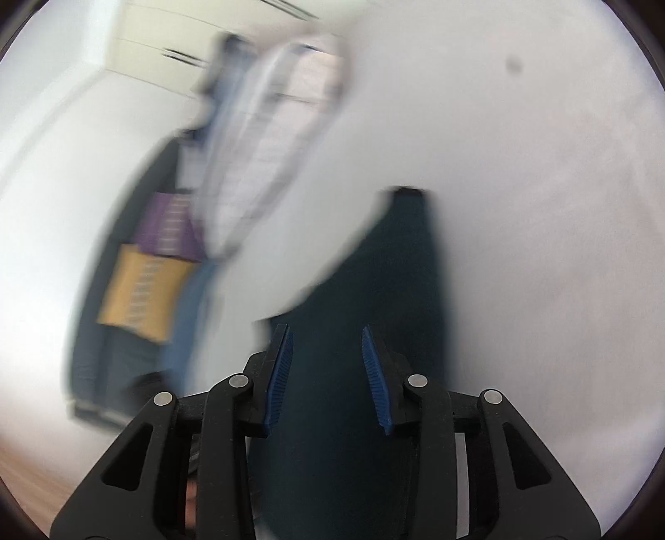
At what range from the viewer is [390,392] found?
7.7cm

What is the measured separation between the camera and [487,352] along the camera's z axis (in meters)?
0.117

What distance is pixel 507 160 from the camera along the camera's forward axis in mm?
136

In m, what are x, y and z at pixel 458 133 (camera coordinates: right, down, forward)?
(0.108, -0.116, 0.179)

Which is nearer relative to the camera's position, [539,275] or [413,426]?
[413,426]

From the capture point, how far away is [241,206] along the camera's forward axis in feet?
2.153

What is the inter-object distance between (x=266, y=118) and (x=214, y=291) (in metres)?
0.647

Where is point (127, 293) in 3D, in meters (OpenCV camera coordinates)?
(-1.053, 0.120, 1.017)

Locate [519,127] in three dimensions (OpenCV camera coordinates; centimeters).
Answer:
(13.6, -10.3, 12.9)

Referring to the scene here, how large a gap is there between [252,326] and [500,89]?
0.470m

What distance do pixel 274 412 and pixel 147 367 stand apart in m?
1.379

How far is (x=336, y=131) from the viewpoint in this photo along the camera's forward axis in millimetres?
400

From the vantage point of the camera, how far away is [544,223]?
10.8 centimetres

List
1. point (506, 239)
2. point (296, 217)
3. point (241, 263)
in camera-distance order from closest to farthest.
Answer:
point (506, 239)
point (296, 217)
point (241, 263)

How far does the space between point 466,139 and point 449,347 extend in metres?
0.160

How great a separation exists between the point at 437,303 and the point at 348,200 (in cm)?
17.9

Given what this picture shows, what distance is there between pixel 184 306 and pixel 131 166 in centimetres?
144.1

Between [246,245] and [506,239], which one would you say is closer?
[506,239]

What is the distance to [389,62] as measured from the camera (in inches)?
13.34

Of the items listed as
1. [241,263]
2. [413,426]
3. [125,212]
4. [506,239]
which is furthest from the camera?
[125,212]

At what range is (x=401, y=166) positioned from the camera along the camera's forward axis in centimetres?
23.1

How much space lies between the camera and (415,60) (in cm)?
26.8

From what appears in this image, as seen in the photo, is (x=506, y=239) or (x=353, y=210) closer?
(x=506, y=239)
